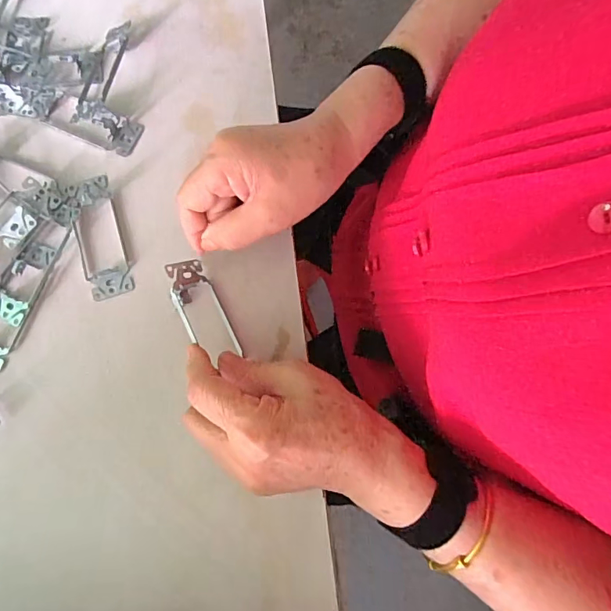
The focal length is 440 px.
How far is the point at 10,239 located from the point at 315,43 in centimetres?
112.5

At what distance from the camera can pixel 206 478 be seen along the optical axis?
326 mm

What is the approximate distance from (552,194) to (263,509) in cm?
26.9

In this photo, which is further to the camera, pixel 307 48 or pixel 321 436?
pixel 307 48

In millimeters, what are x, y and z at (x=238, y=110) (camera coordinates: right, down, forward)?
(-61, -173, 370)

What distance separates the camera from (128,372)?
330 mm

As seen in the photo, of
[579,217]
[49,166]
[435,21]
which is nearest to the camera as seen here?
[579,217]

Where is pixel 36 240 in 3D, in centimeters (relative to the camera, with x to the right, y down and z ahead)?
(-22.5, -5.4, 33.4)

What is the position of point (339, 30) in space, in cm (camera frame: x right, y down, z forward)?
(9.1, -78.2, 120.0)

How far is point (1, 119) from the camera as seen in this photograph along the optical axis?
35.0cm

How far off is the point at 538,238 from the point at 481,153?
0.048 meters

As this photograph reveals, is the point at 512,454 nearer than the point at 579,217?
No

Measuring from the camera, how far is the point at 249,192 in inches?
11.09

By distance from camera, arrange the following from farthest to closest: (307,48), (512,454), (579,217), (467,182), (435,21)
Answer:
1. (307,48)
2. (435,21)
3. (512,454)
4. (467,182)
5. (579,217)

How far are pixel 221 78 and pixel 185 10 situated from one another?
0.082 meters

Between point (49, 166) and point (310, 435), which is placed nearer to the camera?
point (310, 435)

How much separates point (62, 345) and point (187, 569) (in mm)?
184

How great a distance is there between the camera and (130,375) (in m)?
0.330

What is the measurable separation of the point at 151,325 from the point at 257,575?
0.193 meters

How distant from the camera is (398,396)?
13.95 inches

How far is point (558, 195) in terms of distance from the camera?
191 millimetres

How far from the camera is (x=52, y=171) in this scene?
13.67 inches

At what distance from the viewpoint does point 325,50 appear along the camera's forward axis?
1.185 m
